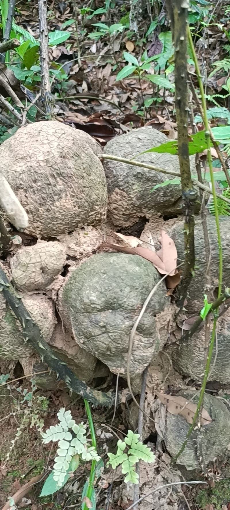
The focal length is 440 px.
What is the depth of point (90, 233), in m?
0.799
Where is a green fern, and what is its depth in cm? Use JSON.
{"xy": [130, 456], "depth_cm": 75.4}
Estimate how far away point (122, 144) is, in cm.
79.8
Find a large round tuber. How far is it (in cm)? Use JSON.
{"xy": [114, 309], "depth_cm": 69.0}
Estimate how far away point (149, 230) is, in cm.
82.7
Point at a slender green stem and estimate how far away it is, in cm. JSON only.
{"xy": [218, 241], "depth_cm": 62.3}
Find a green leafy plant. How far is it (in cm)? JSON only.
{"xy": [67, 445], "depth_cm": 76.7}
